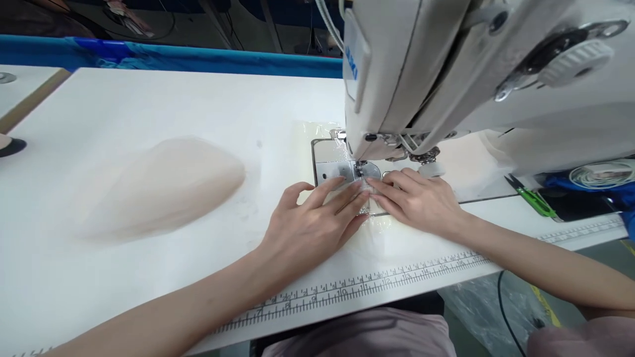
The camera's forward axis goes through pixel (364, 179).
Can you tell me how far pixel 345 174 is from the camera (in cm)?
24.6

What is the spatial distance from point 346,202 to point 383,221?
0.220 feet

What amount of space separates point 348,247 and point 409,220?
3.45 inches

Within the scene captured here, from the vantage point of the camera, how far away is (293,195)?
16.6 centimetres

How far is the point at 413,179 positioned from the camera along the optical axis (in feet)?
0.635

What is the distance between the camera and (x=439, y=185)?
0.197m

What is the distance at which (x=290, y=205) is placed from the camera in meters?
0.166

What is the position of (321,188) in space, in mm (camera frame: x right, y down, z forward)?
(-48, 14, 176)

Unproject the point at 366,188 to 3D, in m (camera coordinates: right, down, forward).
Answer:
(0.003, 0.018, 0.239)

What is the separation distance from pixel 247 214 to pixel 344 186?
0.427 ft

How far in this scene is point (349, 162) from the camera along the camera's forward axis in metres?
0.256

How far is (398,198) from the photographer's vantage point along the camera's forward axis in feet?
0.624

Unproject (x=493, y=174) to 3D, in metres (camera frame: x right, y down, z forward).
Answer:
(0.227, -0.010, 0.278)

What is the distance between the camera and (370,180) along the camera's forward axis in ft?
0.773

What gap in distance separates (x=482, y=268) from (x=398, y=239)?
0.120m

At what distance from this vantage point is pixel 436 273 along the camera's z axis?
0.646ft
